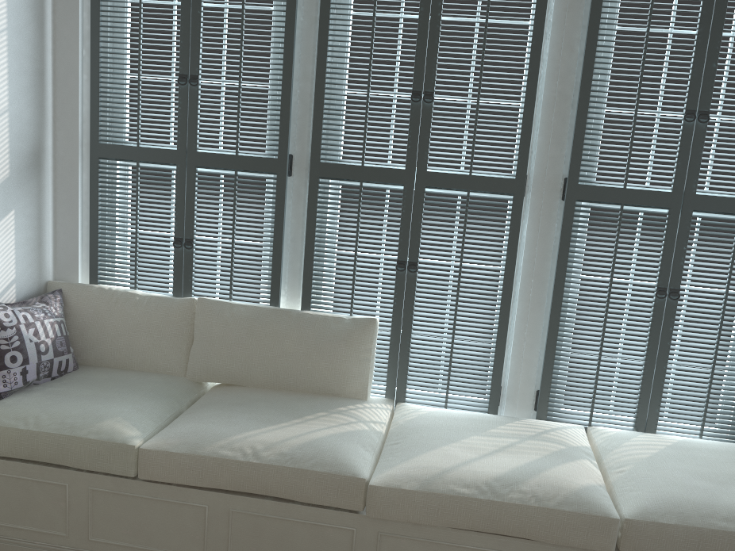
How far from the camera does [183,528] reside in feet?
7.80

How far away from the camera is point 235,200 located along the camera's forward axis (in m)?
2.94

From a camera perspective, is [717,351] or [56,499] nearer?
[56,499]

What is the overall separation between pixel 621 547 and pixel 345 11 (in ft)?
7.15

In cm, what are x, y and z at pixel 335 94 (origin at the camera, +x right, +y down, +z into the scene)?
(-13, -72, 280)

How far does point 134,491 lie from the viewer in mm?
2382

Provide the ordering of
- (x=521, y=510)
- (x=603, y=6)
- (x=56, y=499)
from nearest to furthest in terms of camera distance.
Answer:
(x=521, y=510) → (x=56, y=499) → (x=603, y=6)

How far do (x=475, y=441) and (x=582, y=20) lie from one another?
1624mm

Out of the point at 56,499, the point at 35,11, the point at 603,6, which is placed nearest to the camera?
the point at 56,499

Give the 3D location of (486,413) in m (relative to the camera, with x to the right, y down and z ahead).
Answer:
(0.50, 0.58, 2.93)

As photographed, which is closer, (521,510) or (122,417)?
(521,510)

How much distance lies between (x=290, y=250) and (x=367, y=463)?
1030 millimetres

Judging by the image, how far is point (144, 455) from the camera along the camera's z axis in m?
2.34

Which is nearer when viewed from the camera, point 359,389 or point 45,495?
point 45,495

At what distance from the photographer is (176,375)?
2949 mm

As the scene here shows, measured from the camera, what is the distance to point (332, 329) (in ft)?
9.42

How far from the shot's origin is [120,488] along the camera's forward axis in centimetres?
239

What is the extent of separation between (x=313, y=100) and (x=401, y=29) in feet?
1.47

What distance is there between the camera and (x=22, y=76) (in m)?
2.79

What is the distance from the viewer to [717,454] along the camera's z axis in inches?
101

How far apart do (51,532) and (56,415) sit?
41cm

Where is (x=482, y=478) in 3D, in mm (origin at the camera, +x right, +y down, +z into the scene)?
(370, 652, 2247)

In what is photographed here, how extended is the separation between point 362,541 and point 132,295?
4.79 ft
